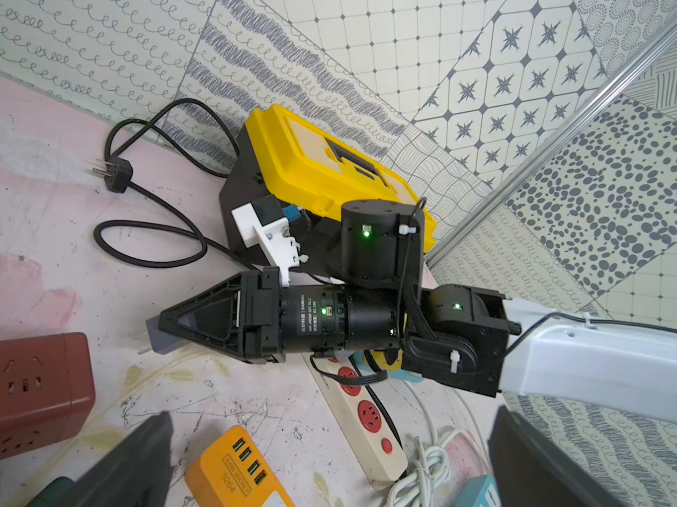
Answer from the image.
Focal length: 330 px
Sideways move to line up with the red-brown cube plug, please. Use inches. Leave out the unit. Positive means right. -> -7.6
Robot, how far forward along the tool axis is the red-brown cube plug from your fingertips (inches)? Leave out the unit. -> 3.6
